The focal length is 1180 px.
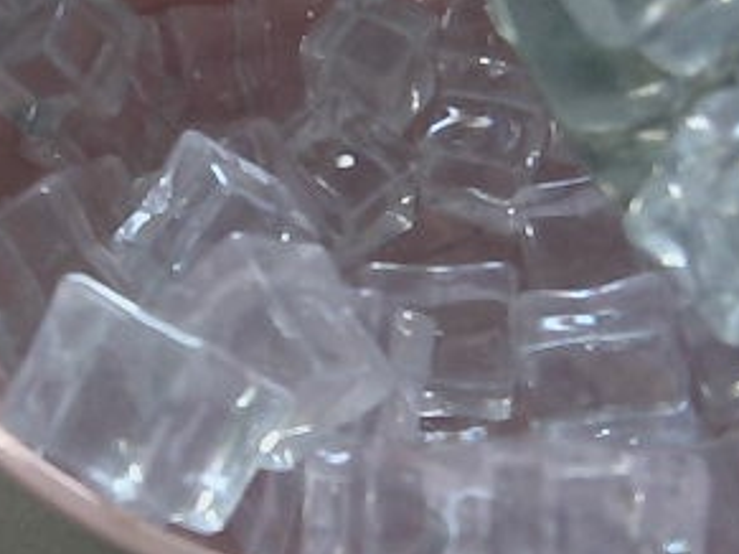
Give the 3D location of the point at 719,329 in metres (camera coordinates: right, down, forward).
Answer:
(0.048, 0.007, 0.166)

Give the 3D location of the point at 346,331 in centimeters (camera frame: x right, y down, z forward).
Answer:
(-0.4, 0.8, 18.4)

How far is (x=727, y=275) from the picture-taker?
0.544ft

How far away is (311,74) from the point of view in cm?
23.8

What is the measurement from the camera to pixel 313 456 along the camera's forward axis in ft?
0.557

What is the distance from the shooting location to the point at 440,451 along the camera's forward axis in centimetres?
17.0

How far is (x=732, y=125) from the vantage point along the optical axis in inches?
6.74

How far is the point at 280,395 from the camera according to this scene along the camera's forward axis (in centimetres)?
16.9

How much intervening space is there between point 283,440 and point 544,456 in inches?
1.45

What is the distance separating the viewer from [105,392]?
0.537ft

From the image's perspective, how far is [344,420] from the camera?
17.6cm

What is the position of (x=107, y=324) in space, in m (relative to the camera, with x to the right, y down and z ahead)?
(-0.038, 0.007, 0.168)

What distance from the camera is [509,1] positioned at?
189mm
